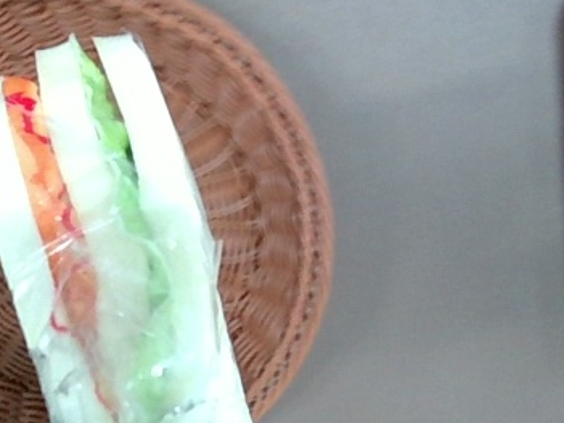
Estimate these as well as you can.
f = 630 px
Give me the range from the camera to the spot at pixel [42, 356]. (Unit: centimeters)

12.3

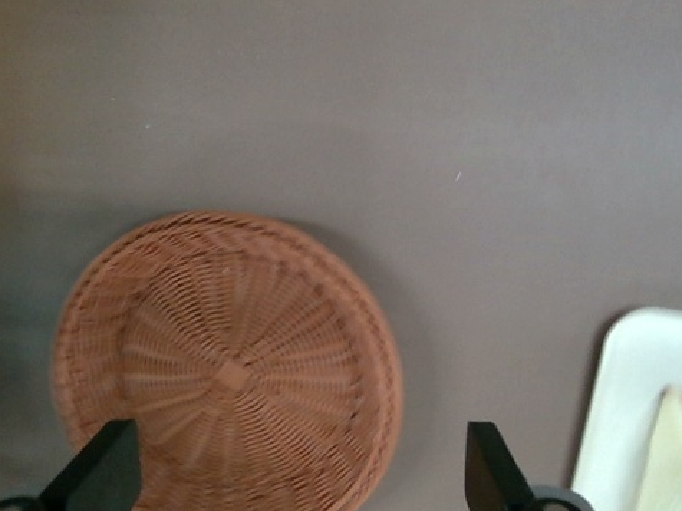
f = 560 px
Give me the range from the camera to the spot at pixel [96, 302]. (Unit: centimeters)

46.6

